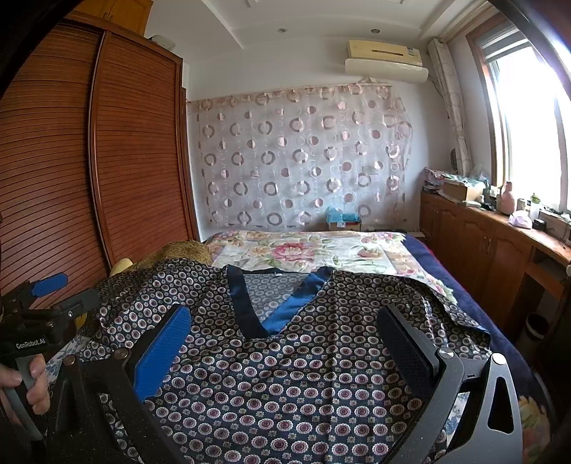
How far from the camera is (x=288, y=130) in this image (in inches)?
75.31

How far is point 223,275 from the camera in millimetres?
455

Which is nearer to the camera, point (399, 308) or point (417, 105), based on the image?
point (399, 308)

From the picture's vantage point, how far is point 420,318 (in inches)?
10.38

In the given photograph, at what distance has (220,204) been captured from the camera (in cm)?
224.6

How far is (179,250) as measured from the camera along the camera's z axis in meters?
0.51

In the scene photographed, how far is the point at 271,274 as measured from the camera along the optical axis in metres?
0.48

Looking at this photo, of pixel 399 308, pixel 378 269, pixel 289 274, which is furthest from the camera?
pixel 378 269

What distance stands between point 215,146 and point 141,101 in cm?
128.2

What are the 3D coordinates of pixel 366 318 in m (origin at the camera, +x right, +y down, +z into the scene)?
(0.129, 0.113, 0.313)

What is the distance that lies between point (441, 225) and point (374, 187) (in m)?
0.75

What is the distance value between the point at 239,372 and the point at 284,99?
2.21m

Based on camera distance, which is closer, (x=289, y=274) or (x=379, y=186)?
(x=289, y=274)

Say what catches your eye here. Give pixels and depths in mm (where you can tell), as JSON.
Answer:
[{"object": "floral bedspread", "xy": [303, 250], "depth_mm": 1282}, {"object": "cluttered wooden cabinet", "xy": [482, 243]}]

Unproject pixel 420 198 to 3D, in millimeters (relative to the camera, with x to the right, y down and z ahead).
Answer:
(1410, -470, 1915)

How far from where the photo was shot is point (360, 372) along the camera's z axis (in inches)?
8.68

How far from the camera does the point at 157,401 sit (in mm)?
180

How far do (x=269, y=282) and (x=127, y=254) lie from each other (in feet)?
2.60
